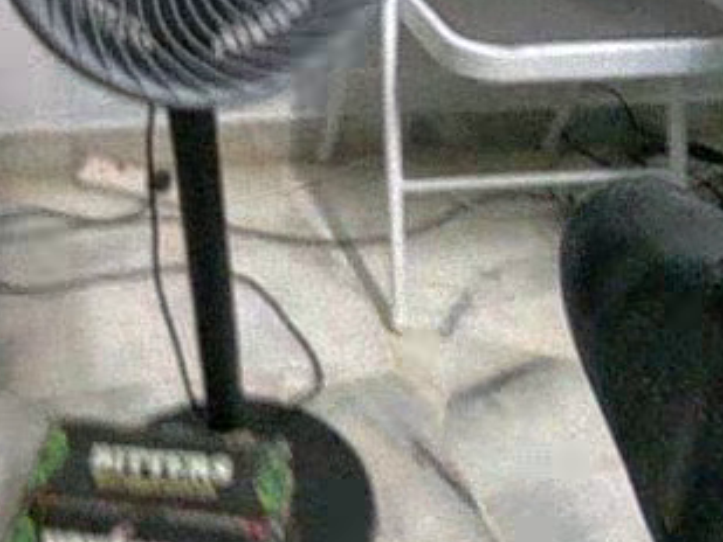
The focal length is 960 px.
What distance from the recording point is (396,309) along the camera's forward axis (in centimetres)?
121.8

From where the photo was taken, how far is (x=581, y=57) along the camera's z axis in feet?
3.551

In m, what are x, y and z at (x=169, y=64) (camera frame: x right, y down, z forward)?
(-0.118, -0.127, 0.569)

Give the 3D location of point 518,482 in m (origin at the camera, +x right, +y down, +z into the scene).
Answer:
(0.163, 0.225, 1.084)

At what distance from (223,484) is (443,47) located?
54.1 cm

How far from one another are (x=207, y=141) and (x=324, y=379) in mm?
468

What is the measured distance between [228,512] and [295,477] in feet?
0.619

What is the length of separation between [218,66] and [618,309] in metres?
0.516

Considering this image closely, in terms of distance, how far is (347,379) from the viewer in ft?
3.783

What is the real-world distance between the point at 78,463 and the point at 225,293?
207mm

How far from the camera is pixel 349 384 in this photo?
1.147 meters

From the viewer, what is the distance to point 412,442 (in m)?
1.099

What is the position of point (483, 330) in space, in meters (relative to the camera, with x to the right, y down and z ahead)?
(0.148, 0.073, 1.245)

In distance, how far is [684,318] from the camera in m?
0.082

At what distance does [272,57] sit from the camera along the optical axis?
0.587 meters

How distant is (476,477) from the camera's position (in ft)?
3.540

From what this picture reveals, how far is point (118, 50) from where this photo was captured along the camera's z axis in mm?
555

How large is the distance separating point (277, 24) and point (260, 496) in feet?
1.421
